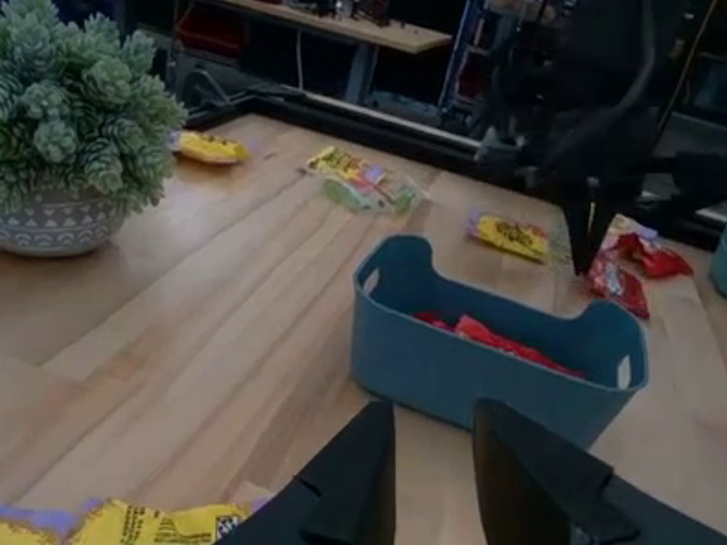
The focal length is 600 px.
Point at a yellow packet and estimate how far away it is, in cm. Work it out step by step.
Position in the image: (519, 238)
Endpoints: (469, 221), (550, 248)
Size in pixels = √((550 − 469)² + (248 − 221)²) = 85 px
True size ≈ 8.0 cm
Depth = focal length × true size / size in pixels = 600 × 8.0 / 85 = 56.5 cm
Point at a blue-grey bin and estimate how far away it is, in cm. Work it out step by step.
Position in the image: (429, 369)
Endpoints: (355, 303), (630, 397)
Size in pixels = √((630 − 355)² + (397 − 303)²) = 291 px
True size ≈ 14.2 cm
Depth = focal length × true size / size in pixels = 600 × 14.2 / 291 = 29.3 cm
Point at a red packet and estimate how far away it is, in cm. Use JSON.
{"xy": [613, 282], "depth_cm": 52.1}
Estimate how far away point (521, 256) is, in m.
0.536
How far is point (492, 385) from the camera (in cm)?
29.8
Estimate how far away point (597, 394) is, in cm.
28.3
